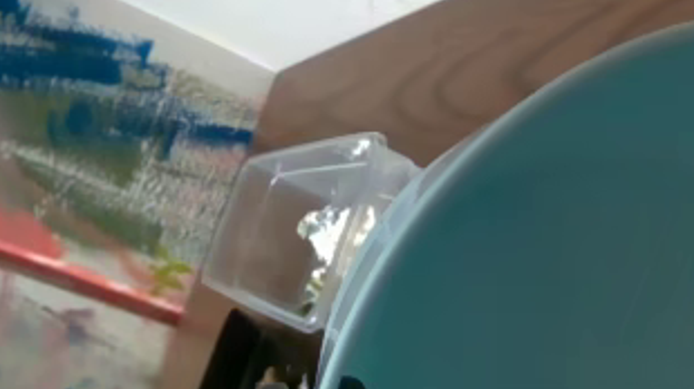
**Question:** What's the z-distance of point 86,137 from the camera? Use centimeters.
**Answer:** 111 centimeters

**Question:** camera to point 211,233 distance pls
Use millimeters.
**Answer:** 1190 millimeters

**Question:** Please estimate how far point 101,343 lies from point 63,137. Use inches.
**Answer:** 13 inches

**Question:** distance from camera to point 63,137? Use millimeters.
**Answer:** 1098 millimeters

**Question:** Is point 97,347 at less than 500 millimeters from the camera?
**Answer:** nope

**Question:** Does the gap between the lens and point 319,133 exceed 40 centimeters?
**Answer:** yep

